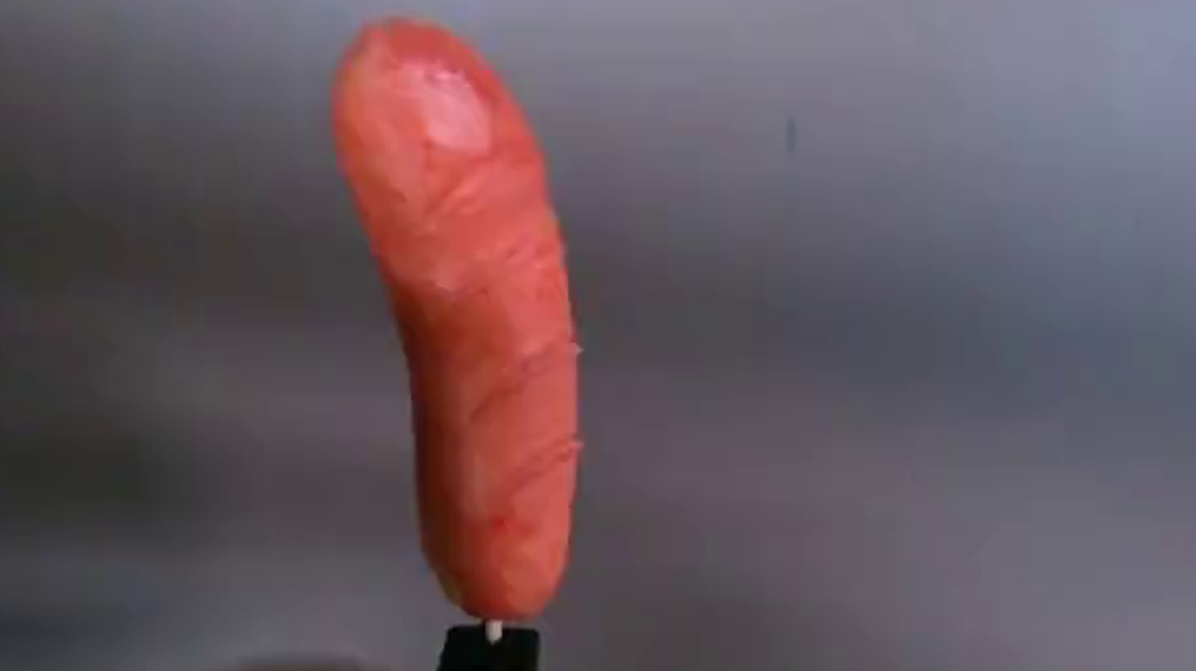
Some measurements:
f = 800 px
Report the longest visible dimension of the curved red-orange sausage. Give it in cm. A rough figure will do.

9

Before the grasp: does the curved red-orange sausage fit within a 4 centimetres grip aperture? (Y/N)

Y

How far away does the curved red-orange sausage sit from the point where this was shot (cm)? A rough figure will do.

11

